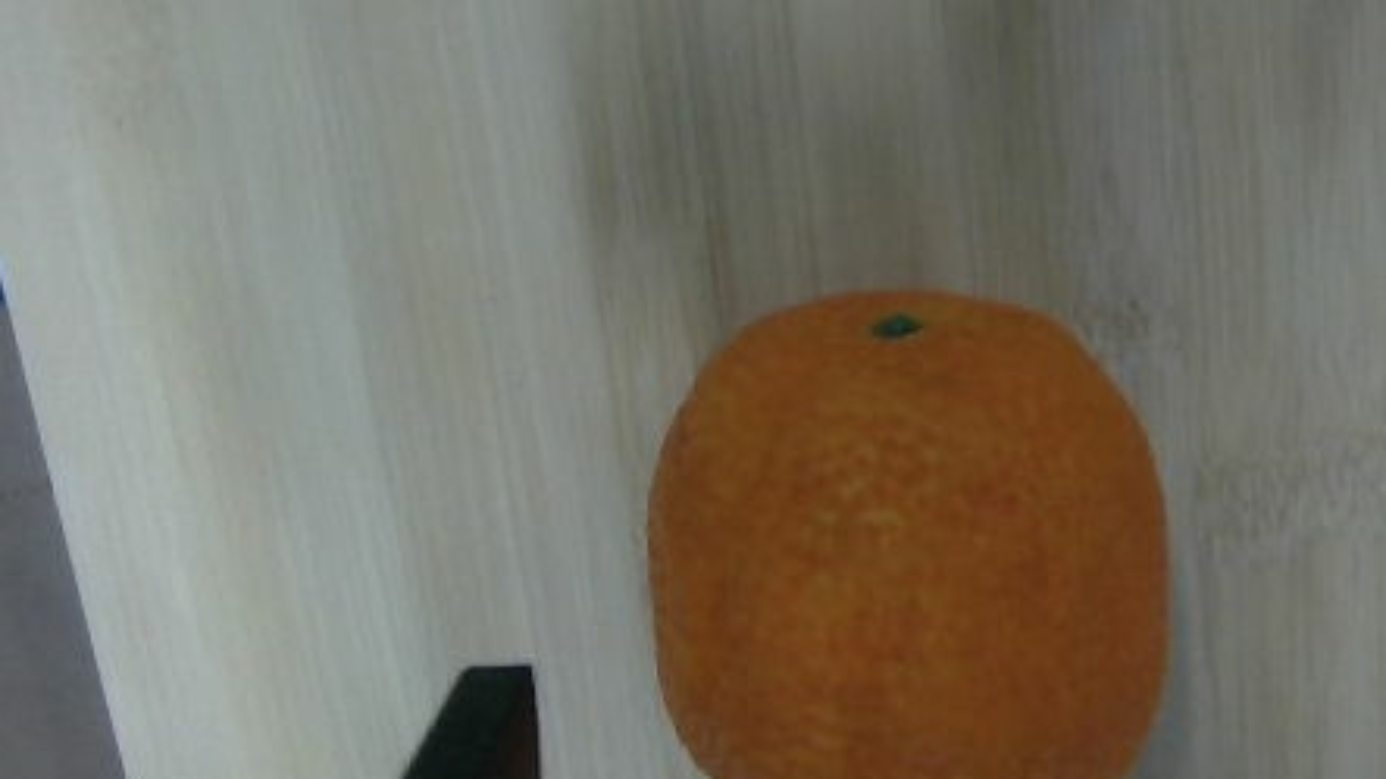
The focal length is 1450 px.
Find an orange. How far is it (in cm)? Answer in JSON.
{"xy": [905, 520], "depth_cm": 17.7}
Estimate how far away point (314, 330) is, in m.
0.233
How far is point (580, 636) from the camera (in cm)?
24.6
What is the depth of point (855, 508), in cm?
17.9
